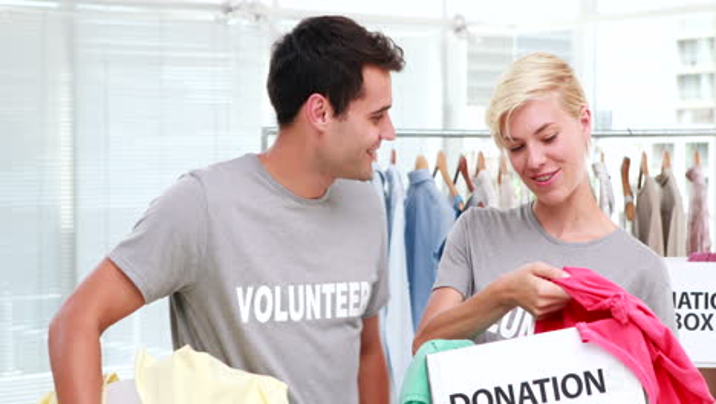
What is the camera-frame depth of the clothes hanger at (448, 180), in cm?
377.9
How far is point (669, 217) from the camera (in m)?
3.766
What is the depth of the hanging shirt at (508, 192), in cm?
379.7
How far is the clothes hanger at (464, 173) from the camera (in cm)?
373.0
